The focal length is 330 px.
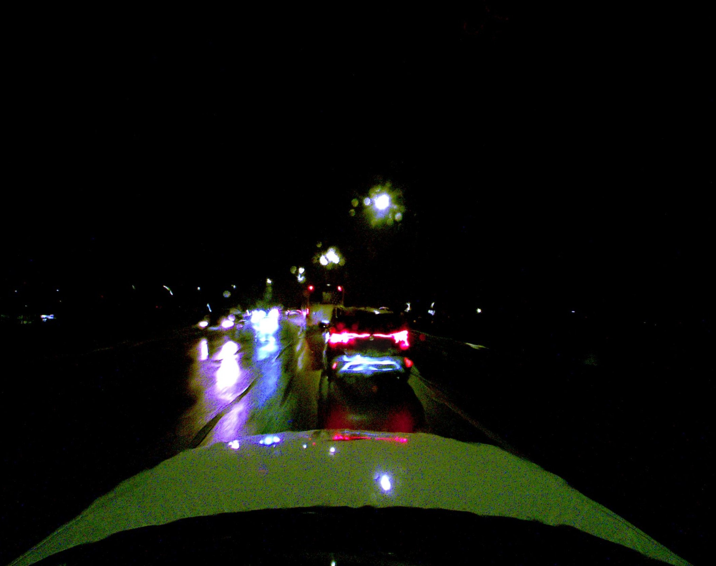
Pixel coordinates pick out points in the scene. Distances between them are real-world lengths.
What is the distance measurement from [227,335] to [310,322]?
208 inches

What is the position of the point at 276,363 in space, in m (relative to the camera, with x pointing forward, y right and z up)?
(8.70, -2.22, -2.17)

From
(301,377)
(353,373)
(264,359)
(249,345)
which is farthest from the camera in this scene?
(249,345)

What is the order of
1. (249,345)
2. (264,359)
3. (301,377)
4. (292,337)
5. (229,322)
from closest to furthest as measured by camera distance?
(301,377) < (264,359) < (249,345) < (292,337) < (229,322)

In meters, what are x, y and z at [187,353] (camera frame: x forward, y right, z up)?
(10.40, -5.64, -2.30)

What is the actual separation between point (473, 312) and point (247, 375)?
17534 millimetres

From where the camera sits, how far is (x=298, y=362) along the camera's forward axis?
894 cm

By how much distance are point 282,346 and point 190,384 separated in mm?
6286

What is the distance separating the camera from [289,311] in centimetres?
5392

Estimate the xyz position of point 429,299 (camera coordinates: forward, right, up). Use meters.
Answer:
(24.79, 5.30, -1.24)

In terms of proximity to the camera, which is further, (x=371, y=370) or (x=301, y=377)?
(x=301, y=377)

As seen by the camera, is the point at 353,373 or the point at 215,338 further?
the point at 215,338

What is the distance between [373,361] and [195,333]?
16199mm

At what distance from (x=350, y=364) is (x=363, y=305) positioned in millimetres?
1116

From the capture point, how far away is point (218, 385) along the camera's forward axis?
6.24 meters

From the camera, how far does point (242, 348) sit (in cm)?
1181

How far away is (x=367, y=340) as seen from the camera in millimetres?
5861

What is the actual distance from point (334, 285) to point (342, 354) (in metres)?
15.4

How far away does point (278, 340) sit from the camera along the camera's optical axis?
1499 centimetres

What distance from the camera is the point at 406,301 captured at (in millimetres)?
5990

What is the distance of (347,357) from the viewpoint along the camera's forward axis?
580cm

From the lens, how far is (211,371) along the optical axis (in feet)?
24.8

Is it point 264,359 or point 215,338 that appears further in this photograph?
point 215,338
